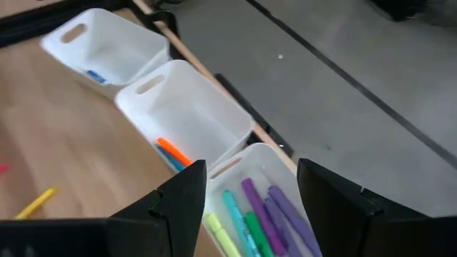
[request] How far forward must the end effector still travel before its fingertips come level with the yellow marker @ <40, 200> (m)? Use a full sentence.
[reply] Depth-wise, along the approach, the yellow marker @ <40, 200> lies in front of the fingers by 0.188 m.
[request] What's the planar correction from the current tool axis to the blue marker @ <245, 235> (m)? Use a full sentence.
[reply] The in-plane displacement from the gripper axis to the blue marker @ <245, 235> amounts to 0.008 m to the right and 0.201 m down.
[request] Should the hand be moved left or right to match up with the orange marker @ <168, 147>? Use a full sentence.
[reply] To bring the tool in line with the orange marker @ <168, 147>, nudge it left.
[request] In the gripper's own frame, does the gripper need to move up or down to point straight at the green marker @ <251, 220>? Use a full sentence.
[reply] To aim directly at the green marker @ <251, 220>, the end effector must shift, in its own frame, down.
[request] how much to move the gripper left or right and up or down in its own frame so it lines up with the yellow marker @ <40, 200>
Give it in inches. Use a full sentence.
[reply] Aligning the claw with the yellow marker @ <40, 200> in the gripper's frame takes 11.8 in to the left and 6.5 in down.
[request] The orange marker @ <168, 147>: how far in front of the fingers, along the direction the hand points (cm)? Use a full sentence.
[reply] Moving straight along its axis, the tool tip reaches the level of the orange marker @ <168, 147> after 26.0 cm.
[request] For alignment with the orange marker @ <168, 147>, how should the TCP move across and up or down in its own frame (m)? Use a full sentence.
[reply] Aligning the claw with the orange marker @ <168, 147> in the gripper's frame takes 0.118 m to the left and 0.111 m down.
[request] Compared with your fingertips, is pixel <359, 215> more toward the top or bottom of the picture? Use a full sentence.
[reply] Pixel <359, 215> is closer to the bottom edge than the fingertips.
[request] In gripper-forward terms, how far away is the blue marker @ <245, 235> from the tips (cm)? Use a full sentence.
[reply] Moving straight along its axis, the tool tip reaches the level of the blue marker @ <245, 235> after 15.8 cm.
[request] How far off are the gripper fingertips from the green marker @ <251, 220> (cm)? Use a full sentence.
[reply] The straight-line distance between the gripper tips and the green marker @ <251, 220> is 25.7 cm.
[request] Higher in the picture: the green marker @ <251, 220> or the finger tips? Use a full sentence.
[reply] The finger tips are higher in the picture.
